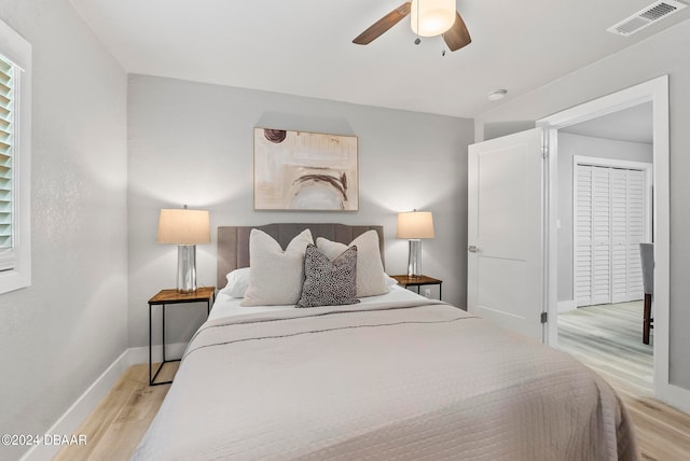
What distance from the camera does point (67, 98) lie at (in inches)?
72.7

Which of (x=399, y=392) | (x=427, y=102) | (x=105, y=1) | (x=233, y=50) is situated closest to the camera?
(x=399, y=392)

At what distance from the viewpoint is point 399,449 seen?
99 cm

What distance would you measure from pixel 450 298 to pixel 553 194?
1.57 metres

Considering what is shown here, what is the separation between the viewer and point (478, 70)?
8.93 ft

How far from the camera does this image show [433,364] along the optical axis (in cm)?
128

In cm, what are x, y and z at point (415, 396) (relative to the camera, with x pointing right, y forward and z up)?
(24, 110, -56)

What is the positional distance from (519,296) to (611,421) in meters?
1.93

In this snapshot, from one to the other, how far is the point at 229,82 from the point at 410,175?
81.2 inches

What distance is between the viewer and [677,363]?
2.16 m

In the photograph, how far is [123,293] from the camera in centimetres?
270

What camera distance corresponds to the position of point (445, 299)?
3.84 metres

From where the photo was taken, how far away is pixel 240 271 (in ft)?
8.43

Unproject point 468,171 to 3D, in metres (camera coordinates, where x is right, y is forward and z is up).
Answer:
(1.44, 3.79, 0.69)

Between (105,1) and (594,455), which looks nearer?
(594,455)

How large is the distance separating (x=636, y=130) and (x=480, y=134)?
250 centimetres

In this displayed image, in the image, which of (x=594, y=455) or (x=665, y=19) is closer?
(x=594, y=455)

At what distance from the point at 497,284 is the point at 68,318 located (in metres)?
3.49

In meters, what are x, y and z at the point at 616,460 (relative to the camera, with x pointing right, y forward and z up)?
(1.05, 1.26, -0.89)

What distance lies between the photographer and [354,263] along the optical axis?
2400 mm

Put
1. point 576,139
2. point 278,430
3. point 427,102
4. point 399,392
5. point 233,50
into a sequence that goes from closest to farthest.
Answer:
point 278,430
point 399,392
point 233,50
point 427,102
point 576,139

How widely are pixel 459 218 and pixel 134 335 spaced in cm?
355

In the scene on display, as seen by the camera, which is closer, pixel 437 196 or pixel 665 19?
pixel 665 19
